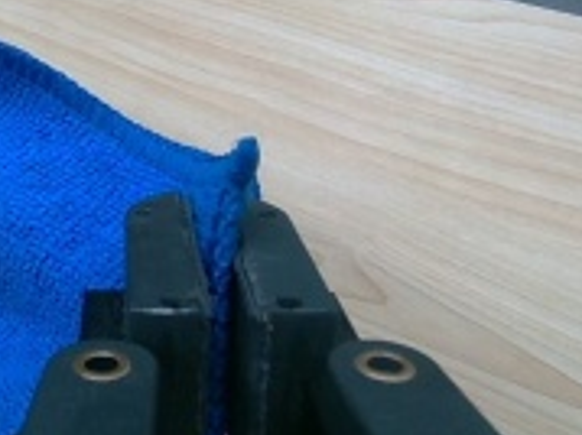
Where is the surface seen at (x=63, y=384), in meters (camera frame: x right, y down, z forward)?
(-0.021, 0.016, 0.063)

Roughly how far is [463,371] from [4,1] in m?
0.315

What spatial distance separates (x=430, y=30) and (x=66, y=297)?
0.277 meters

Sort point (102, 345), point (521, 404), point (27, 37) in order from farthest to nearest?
point (27, 37)
point (521, 404)
point (102, 345)

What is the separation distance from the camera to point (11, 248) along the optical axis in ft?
0.359

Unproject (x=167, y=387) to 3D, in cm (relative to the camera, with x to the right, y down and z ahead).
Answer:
(-1.3, 1.8, 7.5)

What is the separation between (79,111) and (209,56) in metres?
0.220

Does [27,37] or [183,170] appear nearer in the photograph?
[183,170]

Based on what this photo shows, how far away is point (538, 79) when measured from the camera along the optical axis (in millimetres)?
319

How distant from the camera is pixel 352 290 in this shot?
24.5 cm

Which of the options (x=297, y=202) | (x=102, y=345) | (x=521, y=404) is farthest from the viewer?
(x=297, y=202)

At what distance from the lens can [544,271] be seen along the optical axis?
251mm

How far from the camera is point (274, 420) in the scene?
0.078 meters

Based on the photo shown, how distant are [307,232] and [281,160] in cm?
3.9

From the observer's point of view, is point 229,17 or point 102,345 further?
point 229,17

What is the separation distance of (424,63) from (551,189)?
0.086 m

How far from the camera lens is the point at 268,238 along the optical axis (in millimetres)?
94

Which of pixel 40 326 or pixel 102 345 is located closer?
pixel 102 345

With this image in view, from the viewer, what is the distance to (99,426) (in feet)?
0.191

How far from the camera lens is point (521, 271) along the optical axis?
0.823ft

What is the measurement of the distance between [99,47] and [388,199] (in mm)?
170

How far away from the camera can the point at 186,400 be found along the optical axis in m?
0.076

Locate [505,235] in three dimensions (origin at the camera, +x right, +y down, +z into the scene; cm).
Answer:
(7.1, 0.6, 26.2)
